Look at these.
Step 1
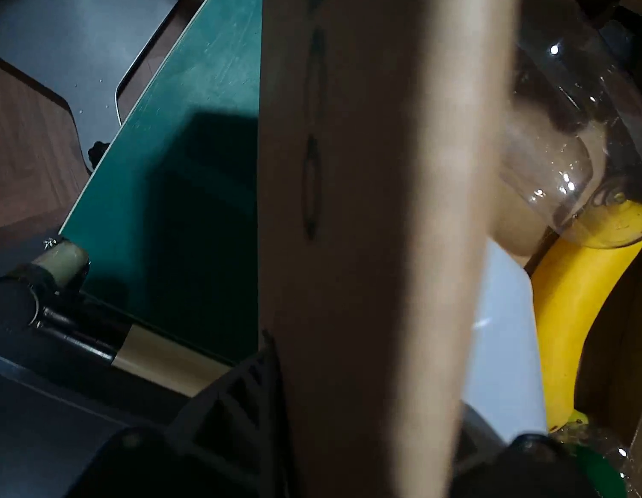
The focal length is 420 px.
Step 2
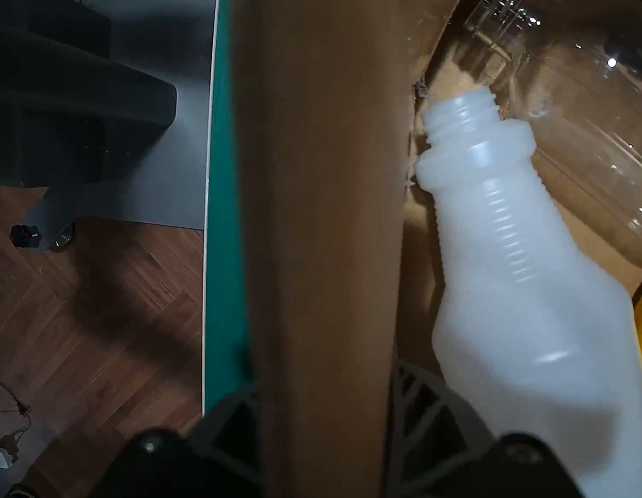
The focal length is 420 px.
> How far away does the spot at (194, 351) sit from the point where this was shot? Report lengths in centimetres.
approx. 111.9 centimeters
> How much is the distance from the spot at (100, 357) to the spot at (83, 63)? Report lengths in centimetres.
approx. 87.0 centimeters
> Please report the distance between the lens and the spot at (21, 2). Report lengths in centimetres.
approx. 64.6 centimeters
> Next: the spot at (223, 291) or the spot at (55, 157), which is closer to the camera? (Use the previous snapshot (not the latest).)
the spot at (223, 291)
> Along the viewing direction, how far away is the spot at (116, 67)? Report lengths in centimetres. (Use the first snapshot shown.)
approx. 89.6 centimeters
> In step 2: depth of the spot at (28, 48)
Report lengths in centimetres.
approx. 48.0 centimeters
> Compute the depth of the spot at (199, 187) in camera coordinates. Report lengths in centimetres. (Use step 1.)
approx. 34.7 centimeters
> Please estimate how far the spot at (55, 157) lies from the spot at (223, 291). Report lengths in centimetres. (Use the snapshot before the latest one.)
approx. 85.9 centimeters
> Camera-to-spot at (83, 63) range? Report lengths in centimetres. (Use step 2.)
approx. 59.1 centimeters
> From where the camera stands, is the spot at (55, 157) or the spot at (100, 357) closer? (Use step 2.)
the spot at (55, 157)
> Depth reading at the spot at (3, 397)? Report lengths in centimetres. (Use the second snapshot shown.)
approx. 126.3 centimeters
